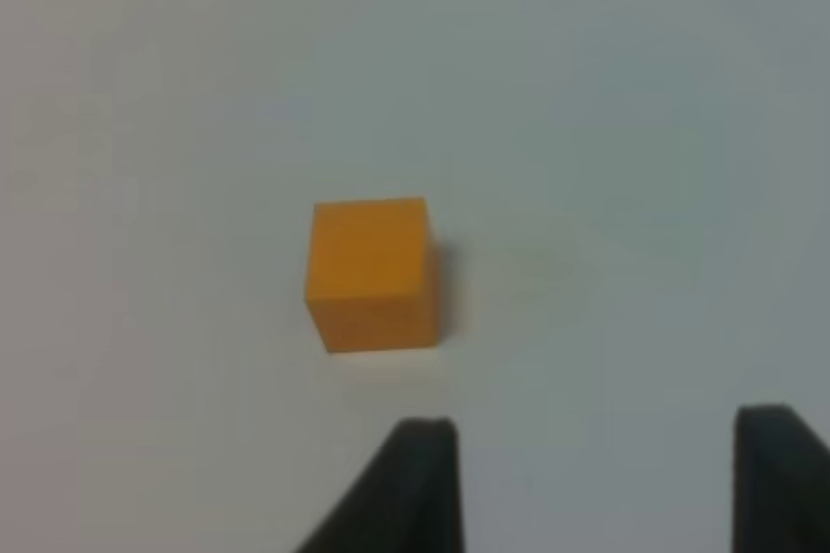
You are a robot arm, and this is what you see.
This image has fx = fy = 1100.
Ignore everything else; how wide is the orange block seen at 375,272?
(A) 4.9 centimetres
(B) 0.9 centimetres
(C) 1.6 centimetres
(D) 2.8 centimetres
A
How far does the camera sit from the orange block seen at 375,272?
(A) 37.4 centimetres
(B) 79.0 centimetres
A
